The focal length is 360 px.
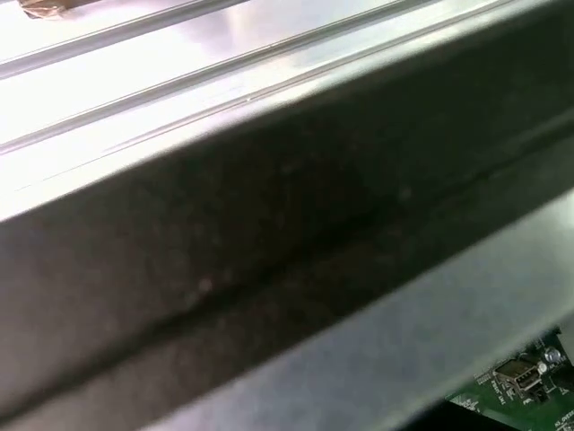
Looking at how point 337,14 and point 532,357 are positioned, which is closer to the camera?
point 532,357

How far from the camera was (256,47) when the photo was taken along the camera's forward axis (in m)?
0.204

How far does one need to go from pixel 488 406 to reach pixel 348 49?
0.684 feet

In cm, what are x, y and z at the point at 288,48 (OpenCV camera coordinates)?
(0.2, -10.0, 20.7)

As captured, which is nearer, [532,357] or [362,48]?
[532,357]

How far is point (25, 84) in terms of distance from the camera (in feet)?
0.591

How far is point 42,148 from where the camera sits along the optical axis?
0.179 meters

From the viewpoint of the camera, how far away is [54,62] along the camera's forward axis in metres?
0.184

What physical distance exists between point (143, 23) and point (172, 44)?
1.9 cm

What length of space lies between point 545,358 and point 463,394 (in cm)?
5.0

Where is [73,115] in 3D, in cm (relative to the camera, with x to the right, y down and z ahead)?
(-10.9, -5.4, 18.2)

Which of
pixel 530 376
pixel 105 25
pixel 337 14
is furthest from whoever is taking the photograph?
pixel 337 14

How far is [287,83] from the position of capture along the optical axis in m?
0.205

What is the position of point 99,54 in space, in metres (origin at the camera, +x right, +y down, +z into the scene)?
(-0.099, -0.088, 0.188)

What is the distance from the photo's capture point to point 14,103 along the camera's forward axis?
17.8cm

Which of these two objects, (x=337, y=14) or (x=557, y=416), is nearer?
(x=557, y=416)

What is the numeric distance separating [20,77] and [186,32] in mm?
89

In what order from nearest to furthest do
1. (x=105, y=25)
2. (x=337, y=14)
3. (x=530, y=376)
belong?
(x=530, y=376), (x=105, y=25), (x=337, y=14)

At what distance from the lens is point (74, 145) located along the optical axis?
181mm

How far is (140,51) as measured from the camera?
192 mm

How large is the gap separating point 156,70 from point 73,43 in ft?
0.146

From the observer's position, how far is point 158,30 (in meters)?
0.195

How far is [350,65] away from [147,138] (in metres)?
0.126
